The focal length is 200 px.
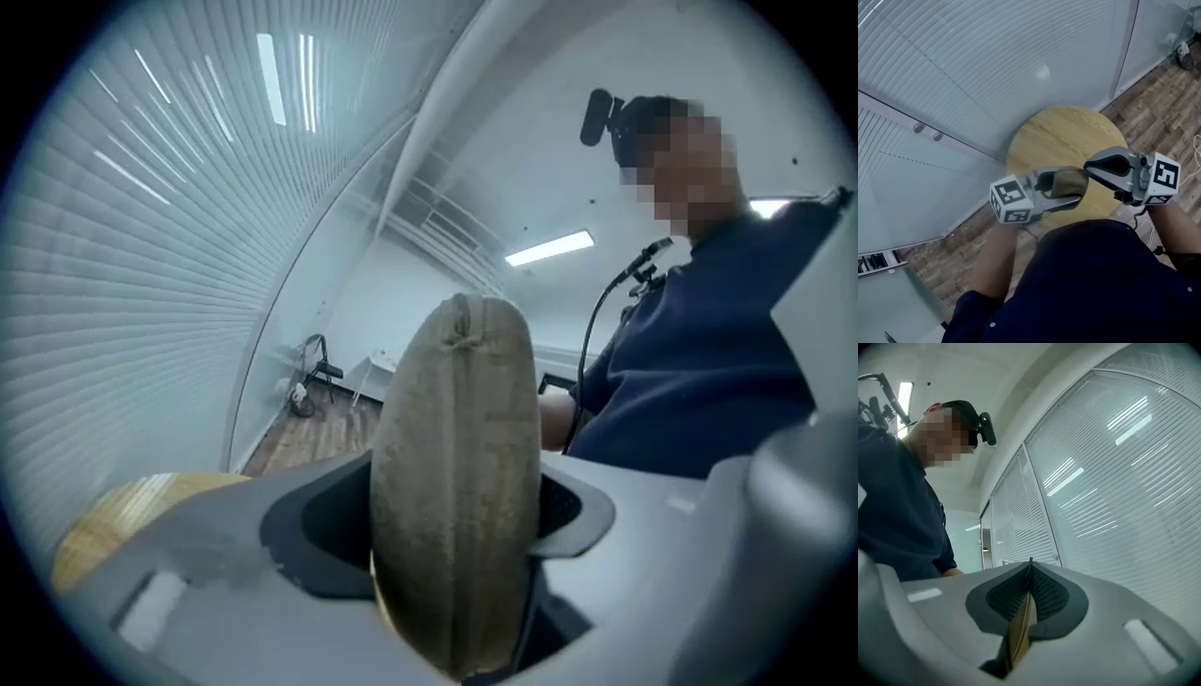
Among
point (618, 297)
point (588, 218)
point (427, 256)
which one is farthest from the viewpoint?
point (427, 256)

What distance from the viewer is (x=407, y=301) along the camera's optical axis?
129.88 inches

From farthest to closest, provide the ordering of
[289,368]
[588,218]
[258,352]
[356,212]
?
[588,218] → [289,368] → [356,212] → [258,352]

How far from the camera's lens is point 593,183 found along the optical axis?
1421mm

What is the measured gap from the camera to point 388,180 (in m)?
1.405

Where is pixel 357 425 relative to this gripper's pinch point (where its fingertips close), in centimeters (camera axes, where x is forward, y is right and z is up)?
(222.9, -95.4, -91.8)

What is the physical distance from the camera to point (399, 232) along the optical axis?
2773 millimetres

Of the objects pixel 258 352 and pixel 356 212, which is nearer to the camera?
pixel 258 352

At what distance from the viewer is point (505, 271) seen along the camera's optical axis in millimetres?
3392

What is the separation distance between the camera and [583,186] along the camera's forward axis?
59.21 inches

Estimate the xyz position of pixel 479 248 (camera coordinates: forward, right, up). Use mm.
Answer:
(2987, 723, 1570)

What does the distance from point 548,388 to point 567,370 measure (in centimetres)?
45.9

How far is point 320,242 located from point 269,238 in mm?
493

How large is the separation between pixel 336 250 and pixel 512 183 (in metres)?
2.120

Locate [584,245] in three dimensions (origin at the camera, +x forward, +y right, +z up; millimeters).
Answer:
(1656, 1543, 1037)

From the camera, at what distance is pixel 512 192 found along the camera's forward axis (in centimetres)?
201.8

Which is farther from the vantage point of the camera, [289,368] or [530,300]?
[530,300]

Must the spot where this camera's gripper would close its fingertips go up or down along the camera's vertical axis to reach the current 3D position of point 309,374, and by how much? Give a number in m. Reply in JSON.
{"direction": "down", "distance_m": 0.357}

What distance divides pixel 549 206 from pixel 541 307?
205.6 centimetres

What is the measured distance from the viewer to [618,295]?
2237 millimetres

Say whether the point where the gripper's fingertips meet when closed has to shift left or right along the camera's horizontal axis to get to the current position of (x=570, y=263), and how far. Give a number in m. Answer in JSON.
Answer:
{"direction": "right", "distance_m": 2.016}

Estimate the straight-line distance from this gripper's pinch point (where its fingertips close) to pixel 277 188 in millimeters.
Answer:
667

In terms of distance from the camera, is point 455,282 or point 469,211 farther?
point 455,282

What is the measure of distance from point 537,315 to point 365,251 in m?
3.288

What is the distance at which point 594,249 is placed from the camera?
212.6 cm

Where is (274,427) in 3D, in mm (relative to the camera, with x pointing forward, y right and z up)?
(1487, -1442, -733)

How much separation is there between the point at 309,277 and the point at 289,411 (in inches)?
62.47
